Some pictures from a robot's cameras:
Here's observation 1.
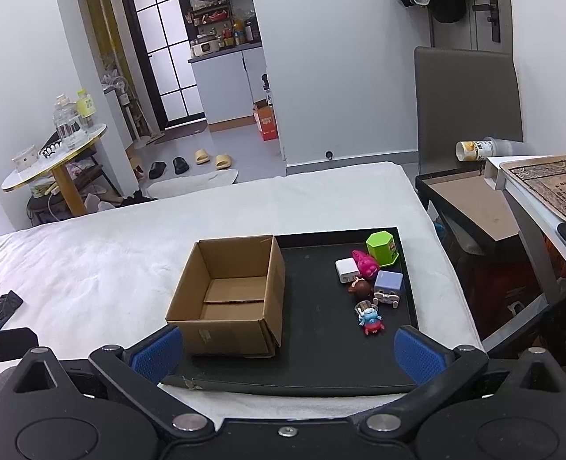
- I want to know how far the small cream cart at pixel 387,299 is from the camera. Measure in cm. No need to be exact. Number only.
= 52
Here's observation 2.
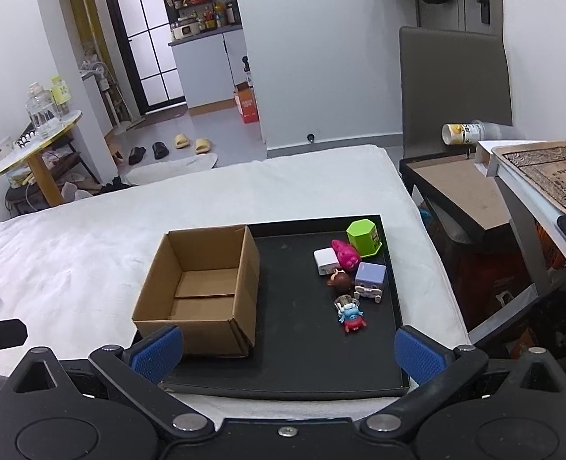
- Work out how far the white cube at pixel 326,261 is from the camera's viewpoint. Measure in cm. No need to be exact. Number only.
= 55
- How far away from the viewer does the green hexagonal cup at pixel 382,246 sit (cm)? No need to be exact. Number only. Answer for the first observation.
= 58
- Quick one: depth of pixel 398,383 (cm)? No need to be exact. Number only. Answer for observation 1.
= 41
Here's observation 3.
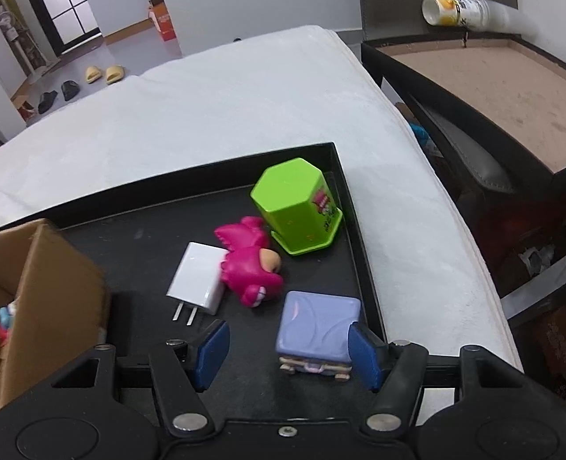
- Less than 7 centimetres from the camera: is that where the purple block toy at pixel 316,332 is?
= Nope.
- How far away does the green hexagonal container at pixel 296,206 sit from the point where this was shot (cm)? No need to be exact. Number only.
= 21
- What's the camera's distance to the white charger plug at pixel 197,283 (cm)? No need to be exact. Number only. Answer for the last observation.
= 23
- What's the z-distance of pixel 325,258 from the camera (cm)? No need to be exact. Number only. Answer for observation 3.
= 24
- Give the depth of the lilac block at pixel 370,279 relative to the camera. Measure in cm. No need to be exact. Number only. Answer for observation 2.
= 48
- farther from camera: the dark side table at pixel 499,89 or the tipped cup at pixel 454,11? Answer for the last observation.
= tipped cup
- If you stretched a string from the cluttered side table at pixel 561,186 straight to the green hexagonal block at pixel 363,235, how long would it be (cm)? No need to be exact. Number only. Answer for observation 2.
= 33
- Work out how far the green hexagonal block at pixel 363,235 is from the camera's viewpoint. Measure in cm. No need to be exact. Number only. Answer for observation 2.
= 55
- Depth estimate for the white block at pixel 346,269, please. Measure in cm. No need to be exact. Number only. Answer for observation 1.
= 59
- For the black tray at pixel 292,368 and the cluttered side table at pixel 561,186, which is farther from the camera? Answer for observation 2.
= black tray
